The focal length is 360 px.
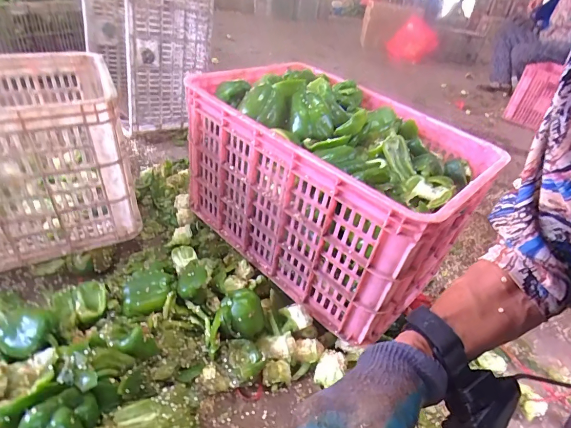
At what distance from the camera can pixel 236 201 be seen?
2.220 feet

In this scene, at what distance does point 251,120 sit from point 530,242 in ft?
1.320

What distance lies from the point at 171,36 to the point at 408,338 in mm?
1086

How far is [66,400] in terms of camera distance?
0.435 meters

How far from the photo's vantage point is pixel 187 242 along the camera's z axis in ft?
2.488

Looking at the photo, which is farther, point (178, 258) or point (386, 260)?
point (178, 258)

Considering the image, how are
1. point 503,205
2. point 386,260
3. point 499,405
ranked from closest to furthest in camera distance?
point 499,405
point 503,205
point 386,260

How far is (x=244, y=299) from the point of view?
1.905 ft

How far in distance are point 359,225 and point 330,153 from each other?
12.6cm

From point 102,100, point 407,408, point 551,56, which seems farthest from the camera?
point 551,56

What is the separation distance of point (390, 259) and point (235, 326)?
266 mm

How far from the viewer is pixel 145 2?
0.909m

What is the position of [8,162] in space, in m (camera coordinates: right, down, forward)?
(-0.424, -0.079, 0.545)

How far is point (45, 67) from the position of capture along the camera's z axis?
805 mm

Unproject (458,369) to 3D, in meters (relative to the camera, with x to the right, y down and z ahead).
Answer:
(0.137, 0.123, 0.282)

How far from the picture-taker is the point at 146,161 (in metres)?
1.084

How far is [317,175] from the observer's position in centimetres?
50.9

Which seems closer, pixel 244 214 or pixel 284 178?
pixel 284 178

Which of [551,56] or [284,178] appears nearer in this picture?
[284,178]

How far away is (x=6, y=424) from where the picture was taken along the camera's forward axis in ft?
1.379

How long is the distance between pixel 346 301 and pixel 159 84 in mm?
889

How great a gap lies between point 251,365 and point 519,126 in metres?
1.924

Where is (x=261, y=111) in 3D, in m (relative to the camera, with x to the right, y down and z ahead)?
(-0.039, -0.166, 0.574)
